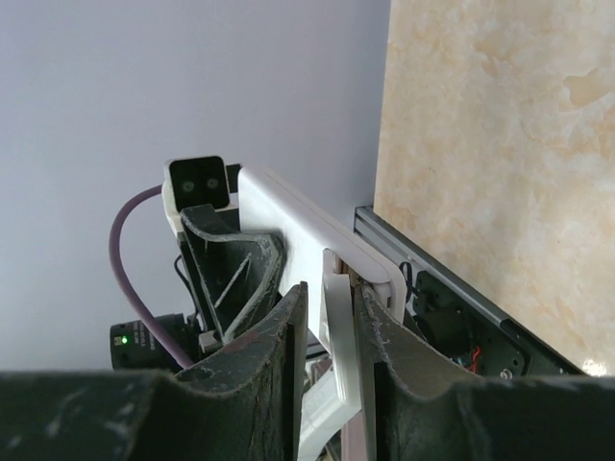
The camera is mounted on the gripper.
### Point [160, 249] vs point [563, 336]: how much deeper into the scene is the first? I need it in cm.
27.6

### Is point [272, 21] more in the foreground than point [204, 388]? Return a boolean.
False

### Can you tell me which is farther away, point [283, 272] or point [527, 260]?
point [527, 260]

